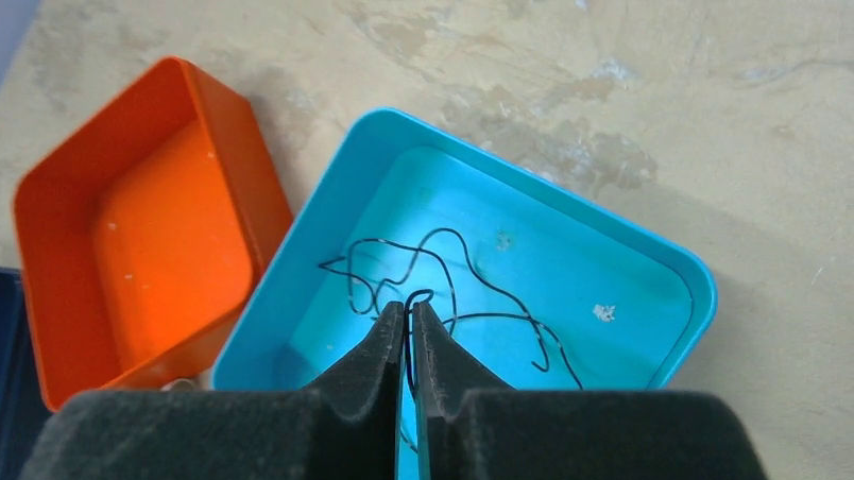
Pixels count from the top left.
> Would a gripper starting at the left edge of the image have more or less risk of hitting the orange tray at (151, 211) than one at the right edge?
more
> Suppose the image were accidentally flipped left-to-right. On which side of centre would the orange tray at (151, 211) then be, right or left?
right
